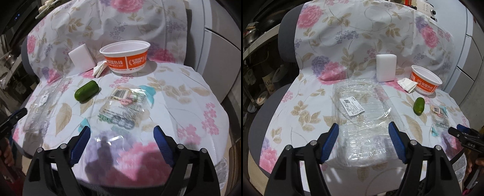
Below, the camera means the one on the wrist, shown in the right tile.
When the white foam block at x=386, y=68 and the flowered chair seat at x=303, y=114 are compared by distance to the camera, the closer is the flowered chair seat.
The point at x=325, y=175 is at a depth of 10.8 cm.
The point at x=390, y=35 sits 24.9 cm from the camera.
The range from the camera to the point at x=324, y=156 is 6.7 cm.
